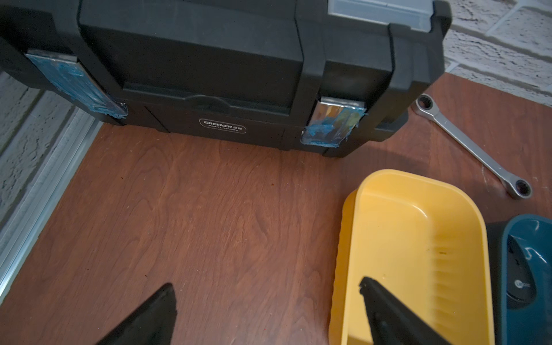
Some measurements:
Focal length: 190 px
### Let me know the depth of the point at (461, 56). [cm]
35.7 cm.

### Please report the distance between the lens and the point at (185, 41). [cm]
14.4 cm.

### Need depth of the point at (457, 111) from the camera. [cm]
36.2 cm.

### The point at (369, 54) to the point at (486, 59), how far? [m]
0.389 m.

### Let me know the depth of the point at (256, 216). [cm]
28.7 cm.

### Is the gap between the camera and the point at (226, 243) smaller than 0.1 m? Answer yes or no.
No.

